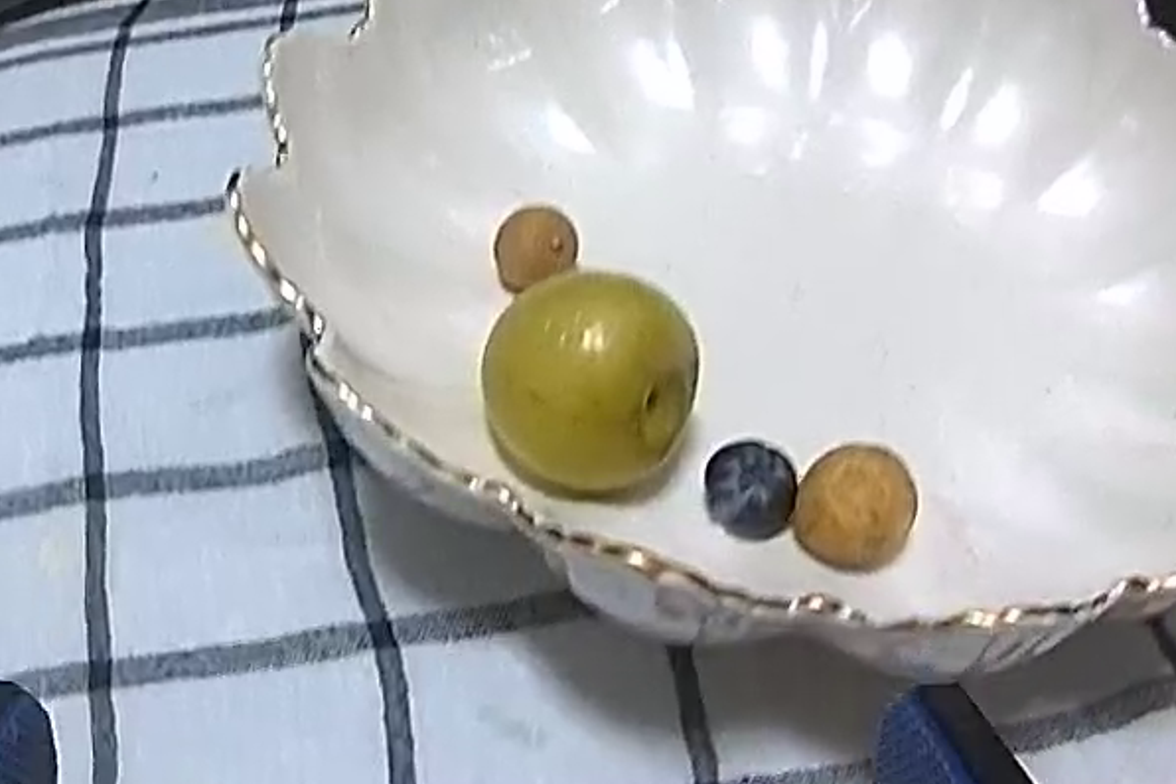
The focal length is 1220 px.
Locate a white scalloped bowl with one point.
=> (1129, 155)
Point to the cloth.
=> (6, 528)
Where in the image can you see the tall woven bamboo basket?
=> Not found.
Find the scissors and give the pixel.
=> Not in frame.
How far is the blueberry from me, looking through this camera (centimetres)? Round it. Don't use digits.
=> Twenty-six centimetres.
